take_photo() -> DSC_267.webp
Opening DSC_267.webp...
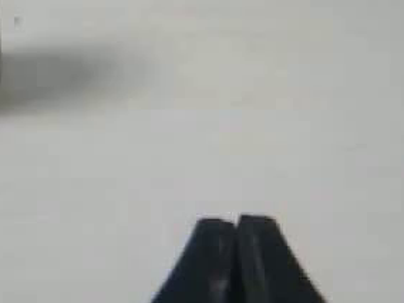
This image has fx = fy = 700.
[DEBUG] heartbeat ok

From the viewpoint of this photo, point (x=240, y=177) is 39 centimetres away.
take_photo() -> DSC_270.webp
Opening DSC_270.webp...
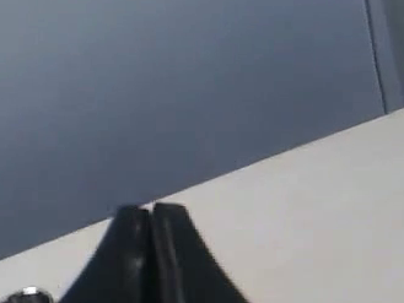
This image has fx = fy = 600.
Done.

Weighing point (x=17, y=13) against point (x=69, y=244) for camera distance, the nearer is point (x=69, y=244).
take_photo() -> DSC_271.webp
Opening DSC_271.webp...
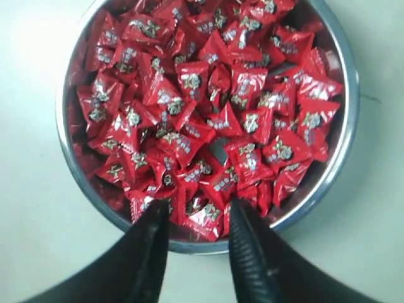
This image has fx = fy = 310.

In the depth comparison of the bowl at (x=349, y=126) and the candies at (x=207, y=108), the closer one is the bowl.
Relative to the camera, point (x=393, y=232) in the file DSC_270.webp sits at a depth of 53 centimetres.
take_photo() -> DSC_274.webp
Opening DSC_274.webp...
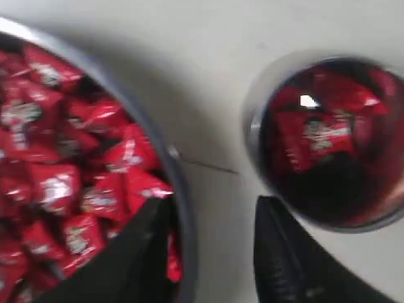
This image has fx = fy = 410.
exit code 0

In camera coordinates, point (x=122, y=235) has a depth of 9 centimetres.
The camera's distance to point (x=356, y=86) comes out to 18 centimetres.
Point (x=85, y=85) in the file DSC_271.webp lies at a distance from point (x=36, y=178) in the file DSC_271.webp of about 12 centimetres.
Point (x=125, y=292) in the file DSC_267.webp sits 33 centimetres from the camera.
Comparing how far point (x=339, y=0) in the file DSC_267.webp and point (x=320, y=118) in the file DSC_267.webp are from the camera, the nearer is point (x=320, y=118) in the file DSC_267.webp.
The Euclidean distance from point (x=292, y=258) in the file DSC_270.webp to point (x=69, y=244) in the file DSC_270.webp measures 27 centimetres.
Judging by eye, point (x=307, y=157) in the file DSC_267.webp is 40 centimetres from the camera.
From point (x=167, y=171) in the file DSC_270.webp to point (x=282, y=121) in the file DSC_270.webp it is 21 centimetres.
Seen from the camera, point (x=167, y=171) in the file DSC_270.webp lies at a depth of 98 centimetres.
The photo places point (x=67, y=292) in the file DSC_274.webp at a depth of 7 centimetres.
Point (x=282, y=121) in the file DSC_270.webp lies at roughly 101 centimetres from the camera.
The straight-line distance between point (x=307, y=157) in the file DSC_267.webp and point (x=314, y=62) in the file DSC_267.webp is 10 centimetres.
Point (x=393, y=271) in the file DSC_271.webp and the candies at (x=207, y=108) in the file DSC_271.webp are 19 centimetres apart.
